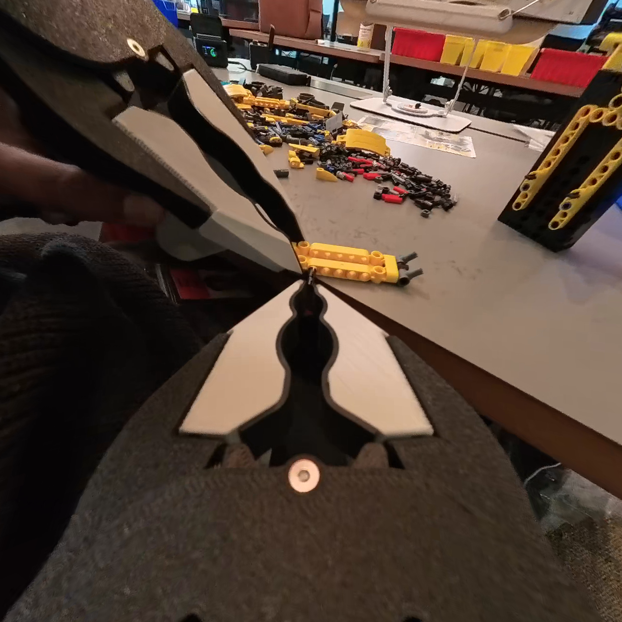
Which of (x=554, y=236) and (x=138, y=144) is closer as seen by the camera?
(x=138, y=144)

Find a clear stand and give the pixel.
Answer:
[410,111]

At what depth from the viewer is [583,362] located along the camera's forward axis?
5.40 inches

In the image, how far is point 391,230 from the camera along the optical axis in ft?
0.689

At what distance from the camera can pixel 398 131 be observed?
433mm

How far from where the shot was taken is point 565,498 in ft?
1.376

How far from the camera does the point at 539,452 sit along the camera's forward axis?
0.445m

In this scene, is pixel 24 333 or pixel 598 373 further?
pixel 598 373

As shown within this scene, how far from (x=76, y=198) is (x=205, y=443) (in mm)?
124

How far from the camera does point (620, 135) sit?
0.167 metres

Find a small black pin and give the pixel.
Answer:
[310, 274]

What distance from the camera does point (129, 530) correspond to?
0.045 m

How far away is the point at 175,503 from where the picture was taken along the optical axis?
0.158 feet

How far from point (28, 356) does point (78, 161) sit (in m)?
0.071

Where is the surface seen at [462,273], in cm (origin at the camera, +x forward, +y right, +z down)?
(18.0, 10.5, -2.6)

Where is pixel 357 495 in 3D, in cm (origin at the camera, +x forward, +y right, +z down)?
(4.9, 0.9, 3.5)

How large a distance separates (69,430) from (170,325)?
91 mm

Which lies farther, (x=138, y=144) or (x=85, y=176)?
(x=85, y=176)

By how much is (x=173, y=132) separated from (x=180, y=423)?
0.355ft
